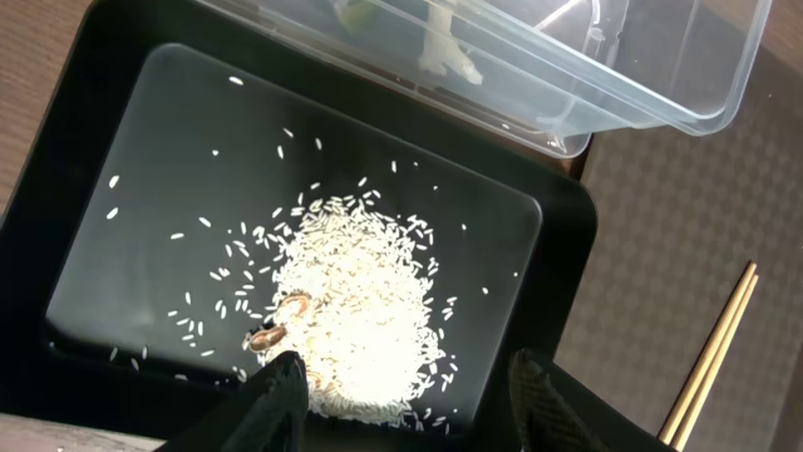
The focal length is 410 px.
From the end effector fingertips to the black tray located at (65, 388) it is 7.2 in.
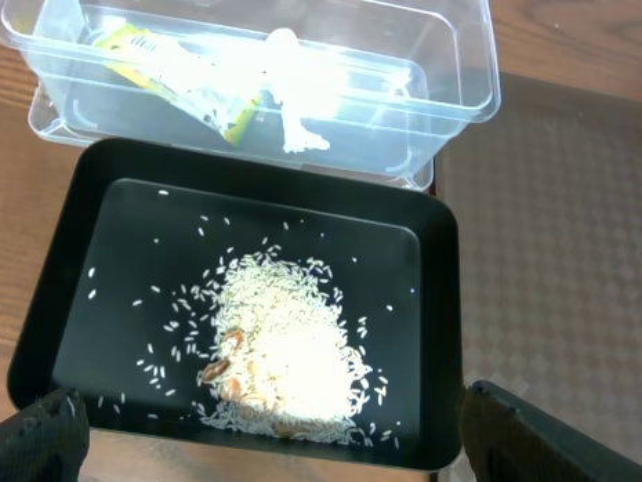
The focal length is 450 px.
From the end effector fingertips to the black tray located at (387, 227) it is 11.1 in.
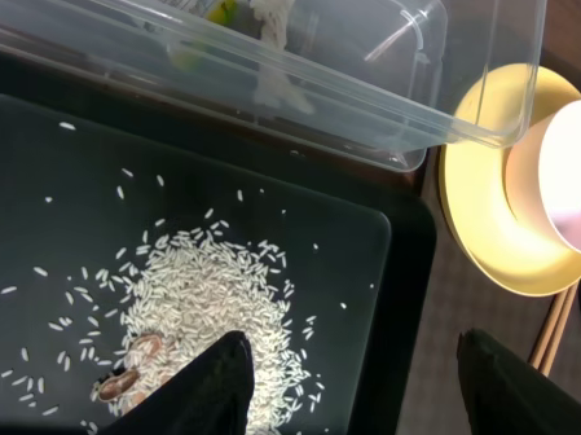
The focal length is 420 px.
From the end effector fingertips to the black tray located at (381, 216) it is 7.9 in.
